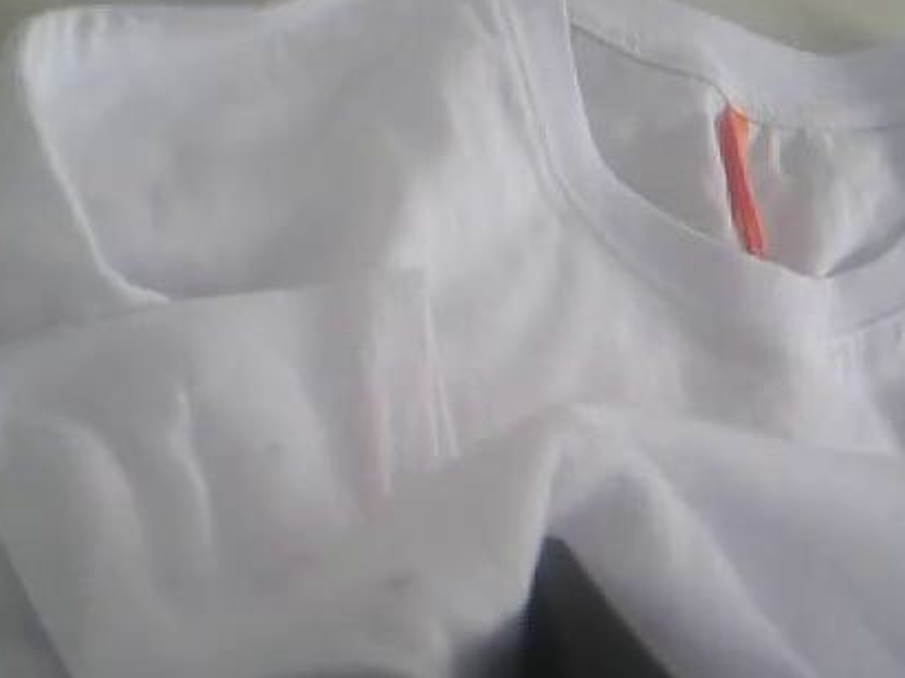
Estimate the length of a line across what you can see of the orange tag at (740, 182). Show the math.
True span ≈ 4.3 cm
Edge pixels: (731, 106), (749, 252)
Apparent span = √((749 − 731)² + (252 − 106)²) = 147 px
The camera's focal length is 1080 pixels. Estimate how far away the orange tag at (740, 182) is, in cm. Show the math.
Depth = focal length × true span / apparent span = 1080 × 4.3 / 147 = 31.6 cm
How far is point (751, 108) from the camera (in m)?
0.316
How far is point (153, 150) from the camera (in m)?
0.225
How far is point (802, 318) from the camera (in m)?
0.303
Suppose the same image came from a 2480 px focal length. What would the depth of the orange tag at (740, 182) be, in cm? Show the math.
Depth = focal length × true span / apparent span = 2480 × 4.3 / 147 = 72.5 cm
